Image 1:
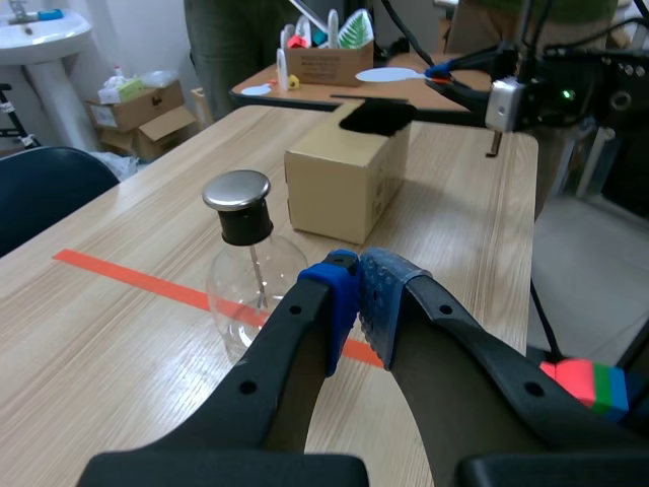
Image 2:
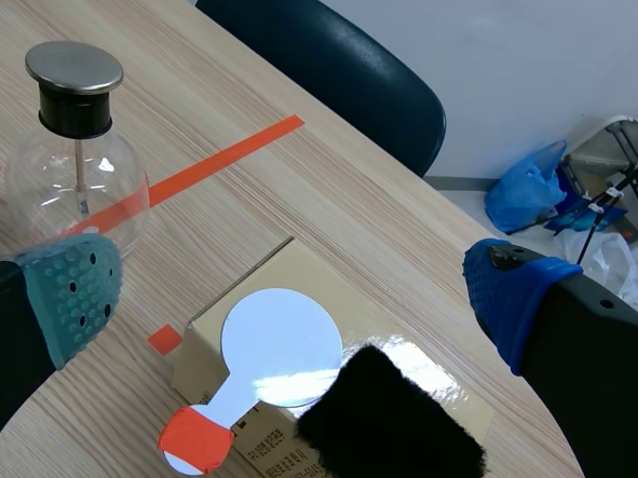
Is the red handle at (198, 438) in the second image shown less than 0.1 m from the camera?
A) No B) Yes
A) No
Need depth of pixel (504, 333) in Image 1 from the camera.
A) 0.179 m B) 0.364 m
B) 0.364 m
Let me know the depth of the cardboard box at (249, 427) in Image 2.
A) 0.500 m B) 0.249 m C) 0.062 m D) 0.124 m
B) 0.249 m
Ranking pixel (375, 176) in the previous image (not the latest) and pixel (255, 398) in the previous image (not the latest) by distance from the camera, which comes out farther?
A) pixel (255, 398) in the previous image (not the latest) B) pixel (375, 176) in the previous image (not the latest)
B) pixel (375, 176) in the previous image (not the latest)
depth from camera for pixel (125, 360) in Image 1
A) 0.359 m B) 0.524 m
A) 0.359 m
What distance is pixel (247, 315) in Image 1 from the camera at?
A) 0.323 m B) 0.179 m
A) 0.323 m
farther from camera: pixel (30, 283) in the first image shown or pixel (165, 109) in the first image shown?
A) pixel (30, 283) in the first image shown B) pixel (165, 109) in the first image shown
B) pixel (165, 109) in the first image shown
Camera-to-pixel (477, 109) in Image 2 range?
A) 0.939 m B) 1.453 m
B) 1.453 m
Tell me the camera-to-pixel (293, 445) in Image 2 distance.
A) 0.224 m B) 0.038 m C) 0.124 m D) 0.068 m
A) 0.224 m
